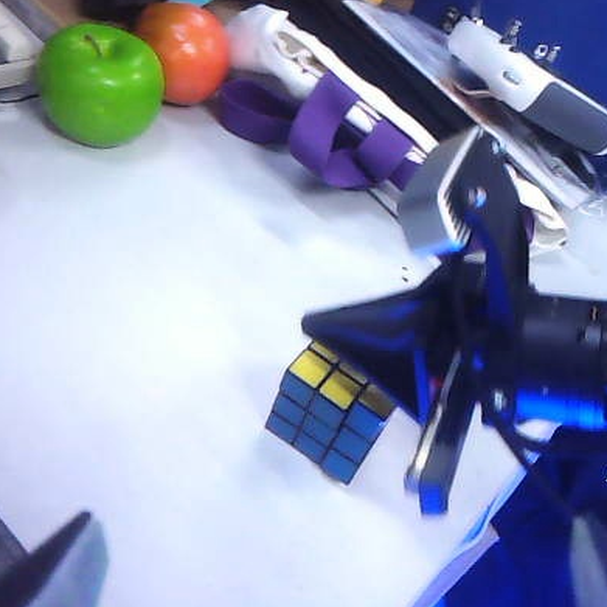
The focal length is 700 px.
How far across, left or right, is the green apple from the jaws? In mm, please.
Left 190 millimetres.
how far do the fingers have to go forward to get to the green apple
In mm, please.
385 millimetres.
